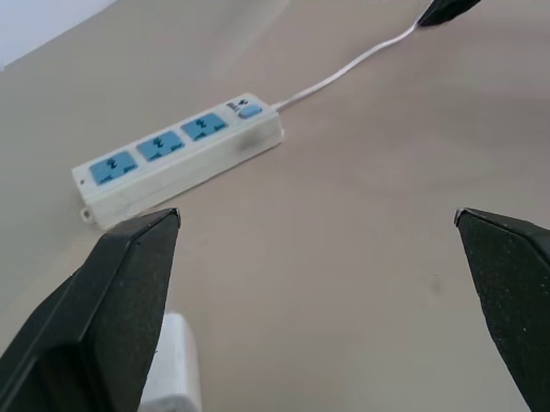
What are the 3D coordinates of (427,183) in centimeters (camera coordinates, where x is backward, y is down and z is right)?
(-32.3, -1.8, 11.9)

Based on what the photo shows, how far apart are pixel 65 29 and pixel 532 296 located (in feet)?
2.903

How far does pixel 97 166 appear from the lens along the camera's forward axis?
1.154 ft

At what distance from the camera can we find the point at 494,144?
346 millimetres

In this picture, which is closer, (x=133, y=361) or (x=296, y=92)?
(x=133, y=361)

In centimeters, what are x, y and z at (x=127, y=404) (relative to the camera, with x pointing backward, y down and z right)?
(-7.1, 3.3, -2.5)

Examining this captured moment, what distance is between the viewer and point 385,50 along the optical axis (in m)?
0.506

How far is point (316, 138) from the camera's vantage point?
39.1cm

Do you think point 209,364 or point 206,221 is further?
point 206,221

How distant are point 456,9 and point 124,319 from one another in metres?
0.384

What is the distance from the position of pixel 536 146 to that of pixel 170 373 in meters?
0.323

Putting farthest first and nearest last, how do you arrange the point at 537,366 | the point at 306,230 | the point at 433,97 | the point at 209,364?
1. the point at 433,97
2. the point at 306,230
3. the point at 209,364
4. the point at 537,366

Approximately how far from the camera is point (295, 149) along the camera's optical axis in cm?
38.5

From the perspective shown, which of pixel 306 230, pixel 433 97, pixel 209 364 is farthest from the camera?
pixel 433 97

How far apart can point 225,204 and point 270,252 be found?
69mm

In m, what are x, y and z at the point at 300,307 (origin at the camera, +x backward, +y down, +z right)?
(-0.259, 0.062, 0.015)

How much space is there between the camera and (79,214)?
36.2cm

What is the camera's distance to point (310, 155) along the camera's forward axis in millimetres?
373

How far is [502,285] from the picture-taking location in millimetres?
83

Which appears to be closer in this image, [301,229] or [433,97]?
[301,229]

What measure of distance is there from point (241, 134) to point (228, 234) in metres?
0.097

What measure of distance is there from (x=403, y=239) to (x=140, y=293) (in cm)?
23.8

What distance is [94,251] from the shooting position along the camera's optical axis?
7.5 cm
